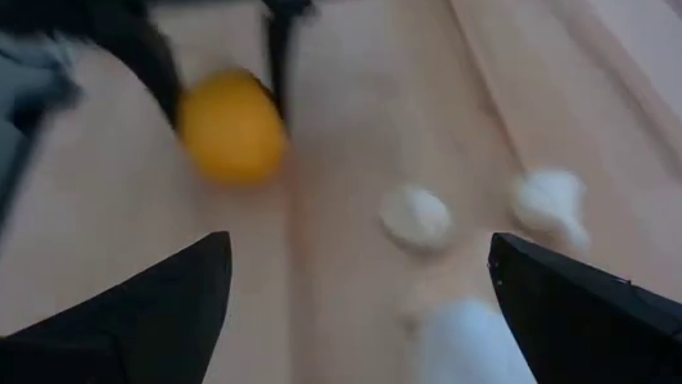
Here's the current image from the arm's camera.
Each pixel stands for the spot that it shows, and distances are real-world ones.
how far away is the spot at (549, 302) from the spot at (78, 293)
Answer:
244 mm
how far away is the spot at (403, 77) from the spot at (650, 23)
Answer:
167 mm
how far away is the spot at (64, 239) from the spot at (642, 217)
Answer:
326 mm
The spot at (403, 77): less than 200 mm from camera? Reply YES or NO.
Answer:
NO
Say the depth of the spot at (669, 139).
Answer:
231 mm
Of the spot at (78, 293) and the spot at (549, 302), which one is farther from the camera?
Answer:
The spot at (78, 293)
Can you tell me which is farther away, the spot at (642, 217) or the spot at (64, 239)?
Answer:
The spot at (64, 239)
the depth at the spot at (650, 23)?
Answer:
279 mm
